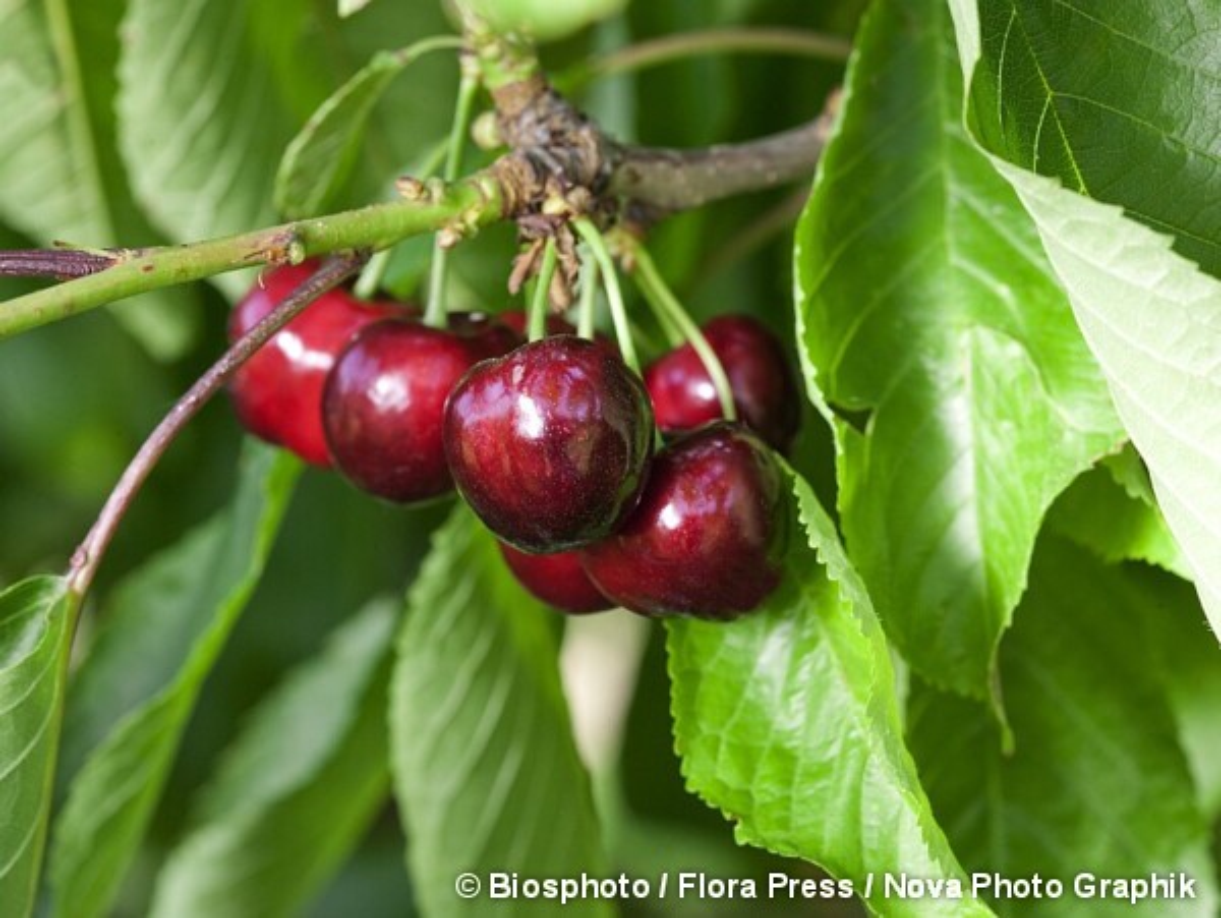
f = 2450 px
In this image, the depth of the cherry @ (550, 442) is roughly 266 millimeters.
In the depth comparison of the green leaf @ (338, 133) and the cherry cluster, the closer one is the cherry cluster.
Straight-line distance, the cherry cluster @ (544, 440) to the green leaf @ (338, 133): 87 millimeters.
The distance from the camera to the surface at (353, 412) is 293 millimeters.
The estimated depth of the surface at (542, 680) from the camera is 373 millimeters.
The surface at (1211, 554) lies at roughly 252 millimeters from the camera.
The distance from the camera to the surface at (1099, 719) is 357 millimeters.
